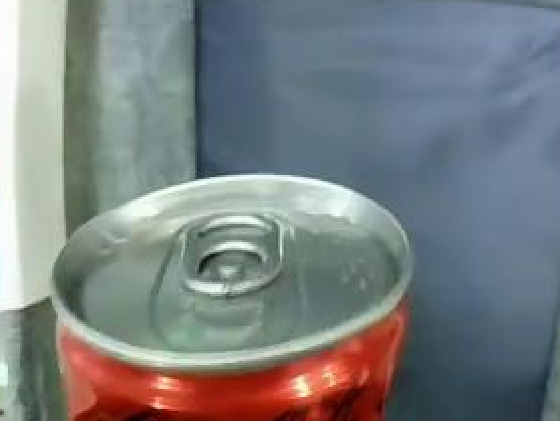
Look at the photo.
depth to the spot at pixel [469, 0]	27 cm
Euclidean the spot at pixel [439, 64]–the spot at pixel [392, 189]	5 cm
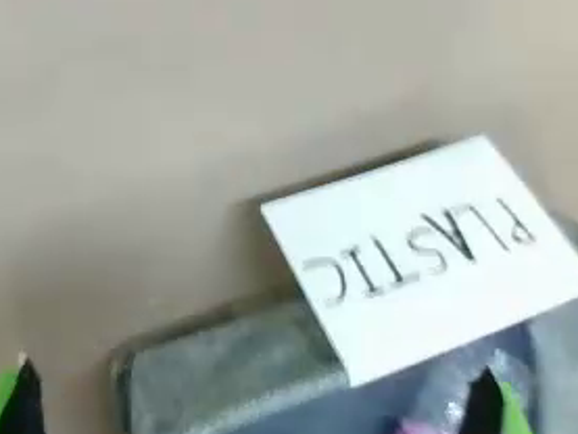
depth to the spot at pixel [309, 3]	37 cm
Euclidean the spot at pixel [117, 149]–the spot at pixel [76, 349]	10 cm
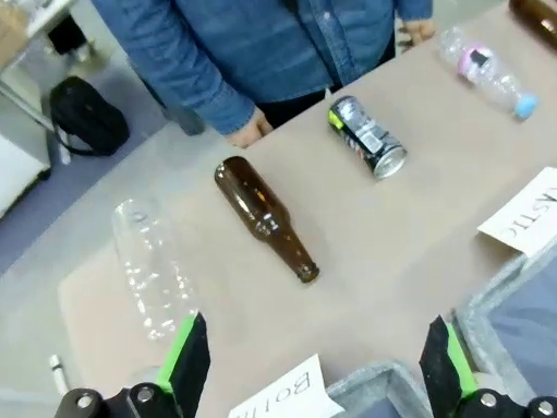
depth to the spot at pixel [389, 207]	48 cm
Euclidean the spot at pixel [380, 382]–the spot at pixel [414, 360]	5 cm
